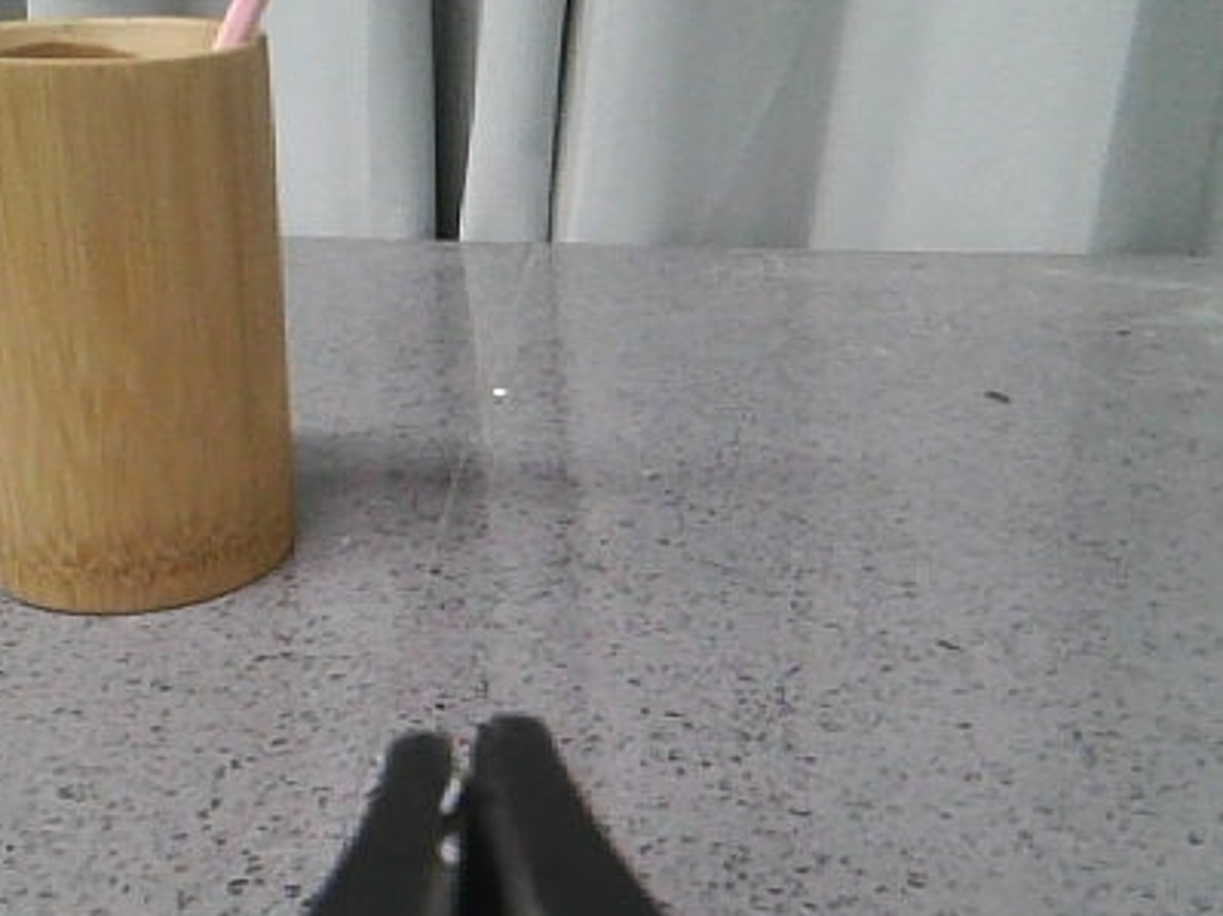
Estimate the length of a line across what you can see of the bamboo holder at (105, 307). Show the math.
Actual span ≈ 14.8 cm
Opposite edges: (86, 23), (128, 609)
Apparent span = √((128 - 86)² + (609 - 23)²) = 588 px
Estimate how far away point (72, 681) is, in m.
0.327
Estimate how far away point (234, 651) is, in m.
0.338
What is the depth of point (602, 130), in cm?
66.8
